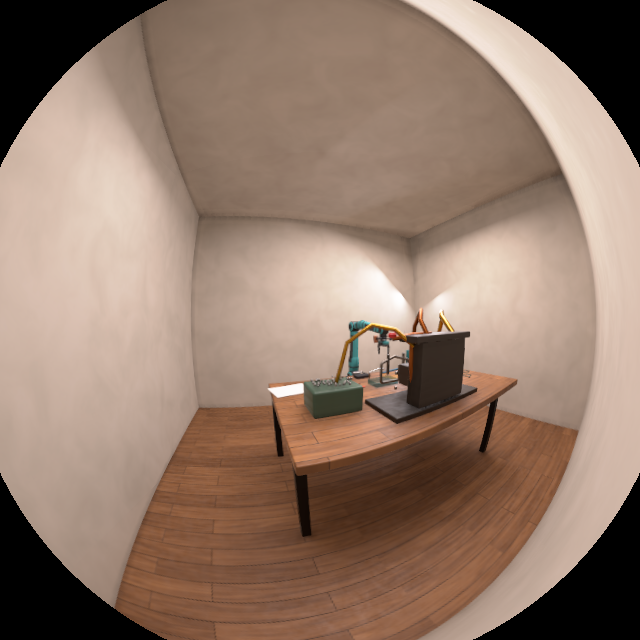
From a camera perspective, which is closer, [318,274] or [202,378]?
[202,378]

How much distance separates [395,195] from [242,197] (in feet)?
6.839

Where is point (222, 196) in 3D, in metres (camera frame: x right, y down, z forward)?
(-1.309, -1.659, 2.333)

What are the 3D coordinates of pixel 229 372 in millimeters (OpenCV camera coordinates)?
(-1347, 781, 2923)

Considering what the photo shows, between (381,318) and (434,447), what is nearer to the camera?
(434,447)

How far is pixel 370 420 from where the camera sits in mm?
1015

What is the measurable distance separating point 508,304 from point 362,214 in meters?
2.578

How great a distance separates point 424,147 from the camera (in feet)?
4.745

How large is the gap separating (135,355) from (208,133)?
1975mm

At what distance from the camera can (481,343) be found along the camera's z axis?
8.260 feet

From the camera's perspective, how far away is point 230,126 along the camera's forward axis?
119.1cm

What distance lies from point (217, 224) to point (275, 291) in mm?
1454

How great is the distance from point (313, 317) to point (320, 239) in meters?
1.303

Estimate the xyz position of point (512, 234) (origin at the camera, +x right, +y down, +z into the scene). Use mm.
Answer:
(2569, -1141, 1864)

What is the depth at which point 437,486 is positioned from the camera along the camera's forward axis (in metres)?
1.126

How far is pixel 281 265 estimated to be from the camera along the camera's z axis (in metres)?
3.182

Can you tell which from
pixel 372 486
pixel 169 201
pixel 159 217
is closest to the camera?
pixel 372 486

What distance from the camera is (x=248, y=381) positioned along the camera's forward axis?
9.869 feet

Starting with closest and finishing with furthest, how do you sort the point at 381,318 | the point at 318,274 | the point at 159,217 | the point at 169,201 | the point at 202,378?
1. the point at 159,217
2. the point at 169,201
3. the point at 202,378
4. the point at 318,274
5. the point at 381,318

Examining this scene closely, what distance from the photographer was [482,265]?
2439 mm

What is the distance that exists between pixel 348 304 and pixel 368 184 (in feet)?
6.292

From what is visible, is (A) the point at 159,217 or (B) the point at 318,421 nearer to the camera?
(B) the point at 318,421

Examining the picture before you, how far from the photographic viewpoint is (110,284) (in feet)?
2.797
